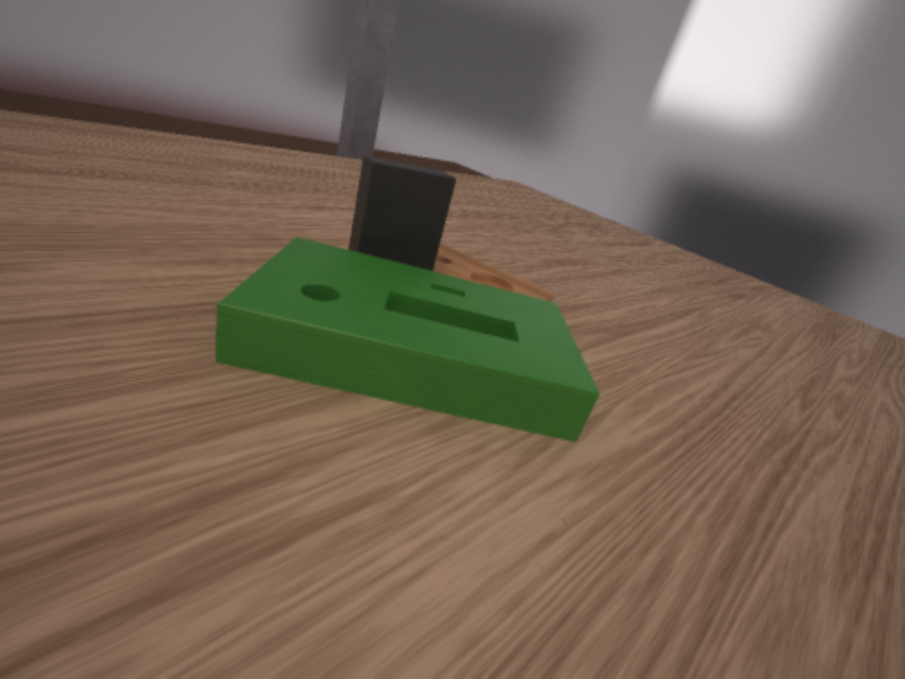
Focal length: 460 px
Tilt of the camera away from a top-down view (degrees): 63
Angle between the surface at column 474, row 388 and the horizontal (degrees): 90
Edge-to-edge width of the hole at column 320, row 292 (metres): 0.017
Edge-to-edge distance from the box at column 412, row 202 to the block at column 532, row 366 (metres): 0.009
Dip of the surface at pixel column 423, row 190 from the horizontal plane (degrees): 90
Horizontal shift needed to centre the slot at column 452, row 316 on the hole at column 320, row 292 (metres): 0.060
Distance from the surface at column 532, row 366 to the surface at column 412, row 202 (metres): 0.130
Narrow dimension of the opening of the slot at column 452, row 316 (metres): 0.021
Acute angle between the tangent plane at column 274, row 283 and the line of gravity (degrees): 90
